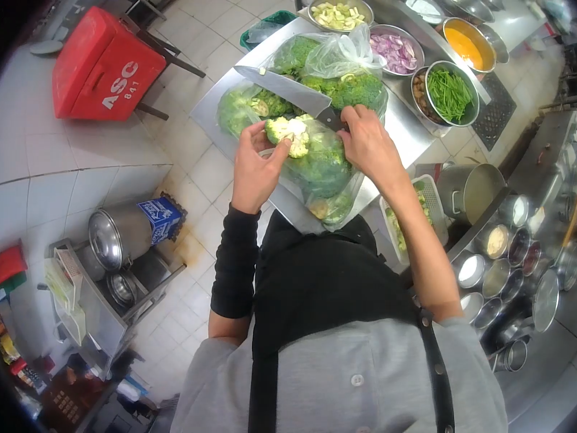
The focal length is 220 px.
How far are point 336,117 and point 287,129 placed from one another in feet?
0.390

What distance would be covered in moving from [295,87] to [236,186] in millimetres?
256

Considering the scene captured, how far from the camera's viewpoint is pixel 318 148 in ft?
1.255

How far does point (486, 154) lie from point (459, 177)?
1067 mm

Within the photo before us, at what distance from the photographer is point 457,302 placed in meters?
0.287

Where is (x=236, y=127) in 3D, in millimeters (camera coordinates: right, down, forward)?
(-115, -191, 443)

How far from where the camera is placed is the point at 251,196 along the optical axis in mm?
310

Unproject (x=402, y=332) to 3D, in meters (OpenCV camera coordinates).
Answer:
(0.132, 0.137, 0.210)

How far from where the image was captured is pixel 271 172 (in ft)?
0.997

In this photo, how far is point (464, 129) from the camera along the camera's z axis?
4.099ft

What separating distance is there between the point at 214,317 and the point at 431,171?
131.9cm

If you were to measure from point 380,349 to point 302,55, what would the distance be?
20.08 inches

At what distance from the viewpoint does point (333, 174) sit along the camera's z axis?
0.381 metres

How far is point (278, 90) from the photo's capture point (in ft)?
1.381

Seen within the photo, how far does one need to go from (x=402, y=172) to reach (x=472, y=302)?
28.75 inches

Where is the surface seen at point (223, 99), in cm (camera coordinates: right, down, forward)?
(-14.9, -25.8, 42.9)

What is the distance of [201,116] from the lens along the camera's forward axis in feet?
1.969

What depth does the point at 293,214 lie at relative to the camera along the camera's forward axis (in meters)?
0.589
